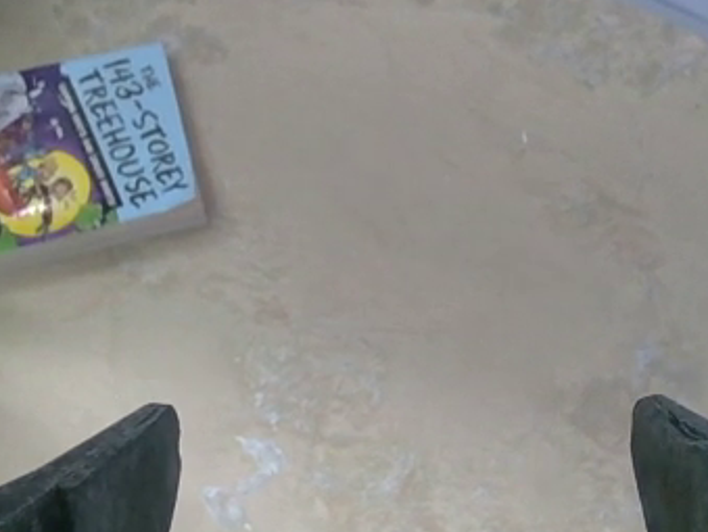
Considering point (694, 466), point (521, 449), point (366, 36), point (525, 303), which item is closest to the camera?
point (694, 466)

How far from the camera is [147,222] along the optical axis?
52.7cm

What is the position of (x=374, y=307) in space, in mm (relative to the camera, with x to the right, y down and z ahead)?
(14, 28, 533)

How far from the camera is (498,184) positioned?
0.565 metres

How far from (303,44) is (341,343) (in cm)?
22.1

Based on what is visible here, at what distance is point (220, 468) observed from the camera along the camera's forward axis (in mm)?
496

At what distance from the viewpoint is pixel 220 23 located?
602mm

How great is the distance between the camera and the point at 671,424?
0.122m

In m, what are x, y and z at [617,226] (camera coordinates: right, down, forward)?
(0.181, -0.027, 0.556)

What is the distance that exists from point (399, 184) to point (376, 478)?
0.648ft

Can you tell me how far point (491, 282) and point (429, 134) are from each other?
11.5 cm

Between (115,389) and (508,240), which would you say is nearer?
(115,389)

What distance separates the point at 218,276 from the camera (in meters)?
0.537

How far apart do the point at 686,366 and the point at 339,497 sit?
0.241m

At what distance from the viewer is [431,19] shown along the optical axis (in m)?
0.609

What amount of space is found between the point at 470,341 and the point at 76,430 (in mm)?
250

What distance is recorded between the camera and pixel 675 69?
23.66 inches

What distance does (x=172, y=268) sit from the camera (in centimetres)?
53.9

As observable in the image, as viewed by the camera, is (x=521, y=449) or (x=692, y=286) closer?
(x=521, y=449)

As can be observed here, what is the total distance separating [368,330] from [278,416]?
7.8 centimetres

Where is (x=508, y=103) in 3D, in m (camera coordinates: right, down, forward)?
(0.111, -0.116, 0.587)

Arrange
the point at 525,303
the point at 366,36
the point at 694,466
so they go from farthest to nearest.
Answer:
the point at 366,36 > the point at 525,303 > the point at 694,466
